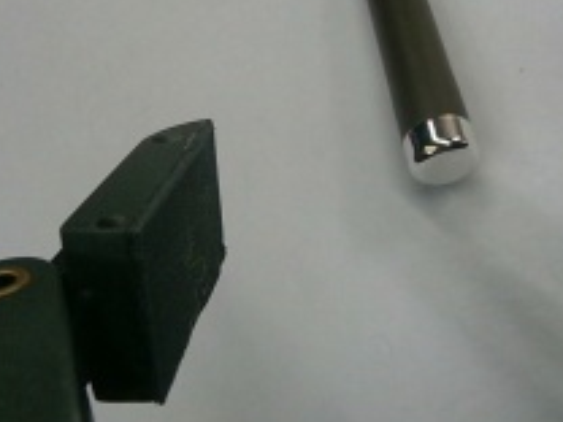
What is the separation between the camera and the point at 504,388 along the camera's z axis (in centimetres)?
13.2

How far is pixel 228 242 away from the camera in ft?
0.59

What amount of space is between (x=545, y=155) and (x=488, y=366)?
0.06 meters

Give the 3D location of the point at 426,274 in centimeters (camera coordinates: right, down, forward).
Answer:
(3.8, 1.6, 15.1)

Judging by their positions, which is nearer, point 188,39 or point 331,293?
point 331,293

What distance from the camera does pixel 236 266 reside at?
6.91 inches

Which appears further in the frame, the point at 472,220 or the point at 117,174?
the point at 472,220

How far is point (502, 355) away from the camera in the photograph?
0.14 meters

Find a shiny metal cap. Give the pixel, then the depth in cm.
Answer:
[439, 144], 14.3 cm

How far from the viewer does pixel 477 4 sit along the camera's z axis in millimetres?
179

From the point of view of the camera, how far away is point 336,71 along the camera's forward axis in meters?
0.19

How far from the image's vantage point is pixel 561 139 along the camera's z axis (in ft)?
0.49

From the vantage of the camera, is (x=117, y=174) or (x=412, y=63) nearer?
(x=117, y=174)

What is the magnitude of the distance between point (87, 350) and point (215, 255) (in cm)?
2.8

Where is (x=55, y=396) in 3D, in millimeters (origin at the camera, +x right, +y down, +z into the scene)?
(-21, 17, 59)

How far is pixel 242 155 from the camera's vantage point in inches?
7.55

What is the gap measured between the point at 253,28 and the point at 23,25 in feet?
0.39

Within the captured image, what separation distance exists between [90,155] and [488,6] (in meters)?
0.15
